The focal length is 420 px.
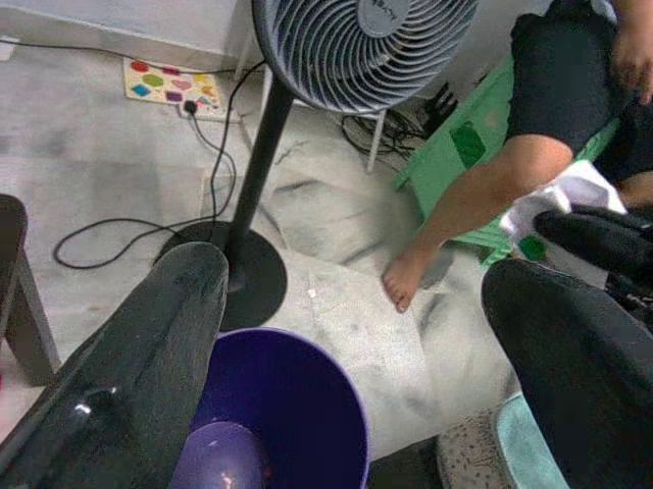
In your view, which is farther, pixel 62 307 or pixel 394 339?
pixel 394 339

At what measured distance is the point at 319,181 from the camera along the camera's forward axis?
1.268m

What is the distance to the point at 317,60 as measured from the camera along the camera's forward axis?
45.2 cm

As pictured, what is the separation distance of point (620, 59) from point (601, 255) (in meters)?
0.786

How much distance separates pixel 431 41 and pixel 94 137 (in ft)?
2.881

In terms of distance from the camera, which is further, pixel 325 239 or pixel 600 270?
pixel 325 239

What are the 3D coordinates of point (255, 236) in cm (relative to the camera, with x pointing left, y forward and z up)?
(17.9, 102.0, 2.3)

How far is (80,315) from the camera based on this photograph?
0.779 metres

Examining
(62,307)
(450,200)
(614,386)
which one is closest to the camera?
(614,386)

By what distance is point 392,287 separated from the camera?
111.2 centimetres

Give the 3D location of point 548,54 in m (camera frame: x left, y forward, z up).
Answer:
(-0.448, 0.848, 0.392)

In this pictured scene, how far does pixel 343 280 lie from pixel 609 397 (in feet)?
3.349

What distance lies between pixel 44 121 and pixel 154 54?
420mm

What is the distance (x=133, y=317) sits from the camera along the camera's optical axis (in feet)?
0.217

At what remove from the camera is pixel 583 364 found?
6.8cm

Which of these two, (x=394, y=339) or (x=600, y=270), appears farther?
(x=394, y=339)

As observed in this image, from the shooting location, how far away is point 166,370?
2.58 inches

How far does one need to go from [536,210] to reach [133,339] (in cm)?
28.7

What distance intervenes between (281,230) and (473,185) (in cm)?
48.4

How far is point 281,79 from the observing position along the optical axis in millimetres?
456

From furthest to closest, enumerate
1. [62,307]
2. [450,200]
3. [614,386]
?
1. [450,200]
2. [62,307]
3. [614,386]

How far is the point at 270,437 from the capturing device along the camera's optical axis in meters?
0.745

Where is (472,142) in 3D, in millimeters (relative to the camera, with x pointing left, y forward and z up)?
(-389, 1124, 281)
